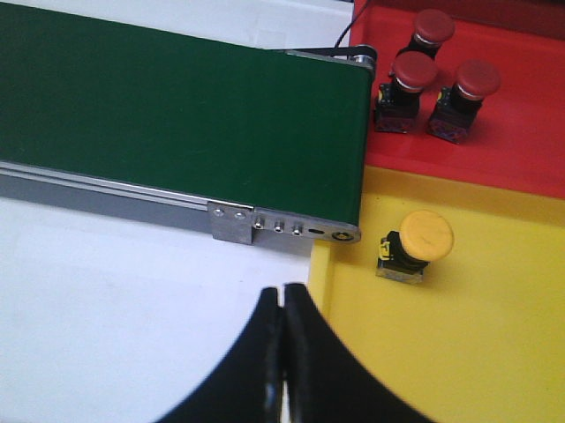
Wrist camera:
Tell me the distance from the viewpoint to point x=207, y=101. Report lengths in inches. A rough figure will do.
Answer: about 14 in
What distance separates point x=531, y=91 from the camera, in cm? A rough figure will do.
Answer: about 47 cm
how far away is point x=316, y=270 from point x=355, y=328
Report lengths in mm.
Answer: about 58 mm
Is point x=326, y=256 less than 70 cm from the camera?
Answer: yes
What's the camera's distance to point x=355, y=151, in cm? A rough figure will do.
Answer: about 34 cm
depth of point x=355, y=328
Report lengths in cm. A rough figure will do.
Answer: about 34 cm
